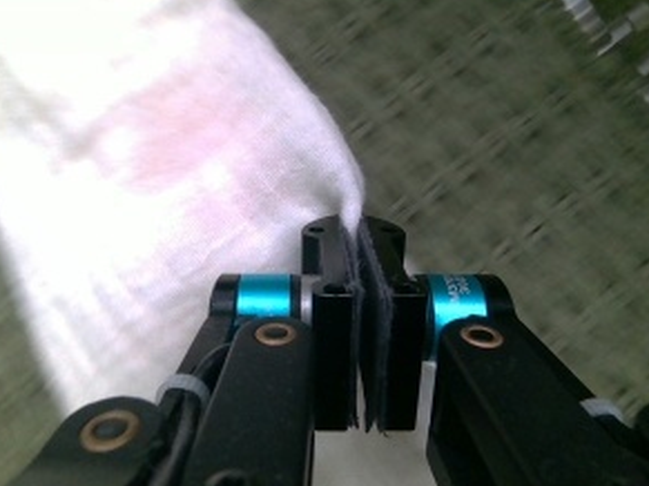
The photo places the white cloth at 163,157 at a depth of 13.2 centimeters.
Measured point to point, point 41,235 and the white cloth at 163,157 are 4.5 centimeters apart.
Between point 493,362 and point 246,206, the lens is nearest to point 493,362.
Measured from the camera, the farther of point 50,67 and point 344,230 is point 50,67.
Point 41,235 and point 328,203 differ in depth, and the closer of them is point 328,203.
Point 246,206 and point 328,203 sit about 2.0 centimeters from each other.
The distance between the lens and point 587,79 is 12.8 centimeters.
